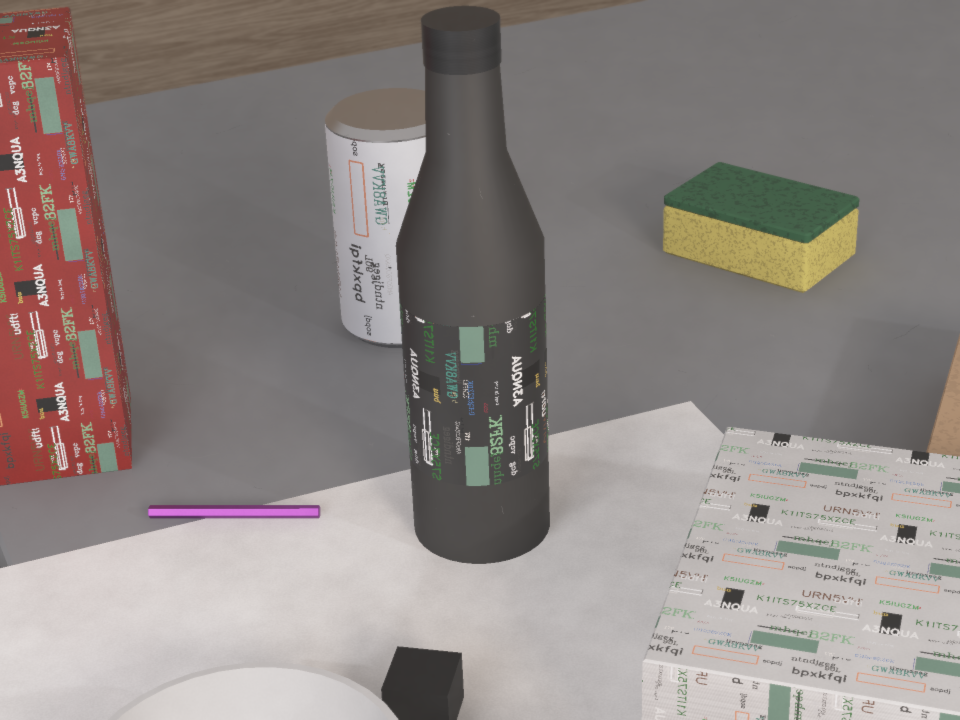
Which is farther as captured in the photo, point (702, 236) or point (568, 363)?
point (702, 236)

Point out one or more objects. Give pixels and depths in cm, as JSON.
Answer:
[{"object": "sponge", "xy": [760, 226], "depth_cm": 94.7}]

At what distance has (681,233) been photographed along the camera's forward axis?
3.227ft

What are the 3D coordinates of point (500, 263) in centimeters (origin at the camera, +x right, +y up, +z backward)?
(0.8, 3.8, -67.8)

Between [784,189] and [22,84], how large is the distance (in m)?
0.446

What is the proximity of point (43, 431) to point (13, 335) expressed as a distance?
51 mm

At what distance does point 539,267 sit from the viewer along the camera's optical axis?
0.695m

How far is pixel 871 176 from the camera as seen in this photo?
1.083m

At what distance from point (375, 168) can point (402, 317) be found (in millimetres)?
170

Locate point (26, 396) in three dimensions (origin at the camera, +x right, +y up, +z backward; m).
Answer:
(-0.206, -0.017, -0.791)

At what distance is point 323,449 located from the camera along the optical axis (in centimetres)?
82.9

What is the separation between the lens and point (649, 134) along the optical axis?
3.789 feet

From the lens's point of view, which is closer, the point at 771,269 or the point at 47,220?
the point at 47,220

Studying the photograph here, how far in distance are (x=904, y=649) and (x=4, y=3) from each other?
2.750m

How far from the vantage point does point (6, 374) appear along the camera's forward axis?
0.784 metres

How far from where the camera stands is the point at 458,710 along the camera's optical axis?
2.167 ft

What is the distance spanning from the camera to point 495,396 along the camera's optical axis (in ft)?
2.312

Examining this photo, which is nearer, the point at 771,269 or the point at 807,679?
the point at 807,679
